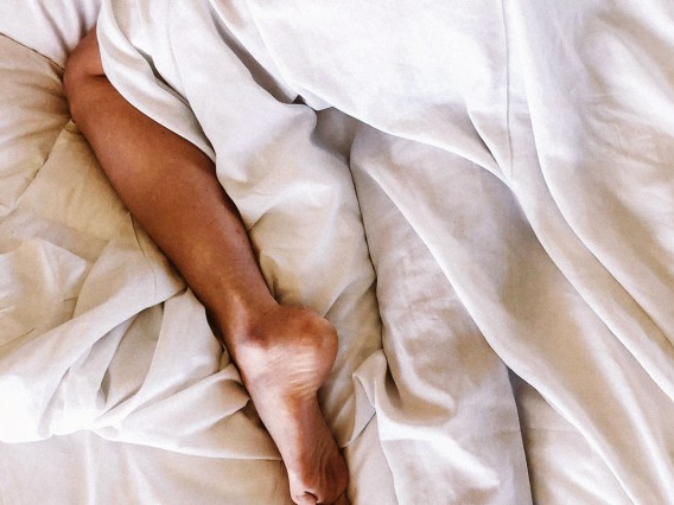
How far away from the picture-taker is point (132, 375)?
0.67m

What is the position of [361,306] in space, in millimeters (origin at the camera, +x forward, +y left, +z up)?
(726, -25, -56)

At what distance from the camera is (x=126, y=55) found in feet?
2.47

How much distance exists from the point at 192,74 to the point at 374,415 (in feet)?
1.29

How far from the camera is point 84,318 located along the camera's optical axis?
0.66 meters

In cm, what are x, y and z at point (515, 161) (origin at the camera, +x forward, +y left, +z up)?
(65, -17, 8)

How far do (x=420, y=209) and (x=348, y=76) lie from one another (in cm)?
15

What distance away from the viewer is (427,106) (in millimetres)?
684

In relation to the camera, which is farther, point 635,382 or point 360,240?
point 360,240

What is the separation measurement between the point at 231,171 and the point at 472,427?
0.35 meters

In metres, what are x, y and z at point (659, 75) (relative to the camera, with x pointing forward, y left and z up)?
(0.61, -0.28, 0.15)

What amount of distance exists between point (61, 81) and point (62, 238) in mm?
254

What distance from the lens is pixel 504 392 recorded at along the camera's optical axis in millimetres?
640

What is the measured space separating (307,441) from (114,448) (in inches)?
7.4

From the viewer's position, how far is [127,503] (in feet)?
2.13

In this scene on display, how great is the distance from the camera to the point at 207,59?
0.71 m

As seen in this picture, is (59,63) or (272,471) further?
(59,63)

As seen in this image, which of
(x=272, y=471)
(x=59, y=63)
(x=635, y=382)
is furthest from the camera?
(x=59, y=63)

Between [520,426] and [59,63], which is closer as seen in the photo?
[520,426]

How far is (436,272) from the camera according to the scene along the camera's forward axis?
685 mm

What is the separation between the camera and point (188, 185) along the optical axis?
751 mm

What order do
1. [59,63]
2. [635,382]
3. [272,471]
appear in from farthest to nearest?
[59,63]
[272,471]
[635,382]

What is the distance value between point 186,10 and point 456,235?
36 centimetres
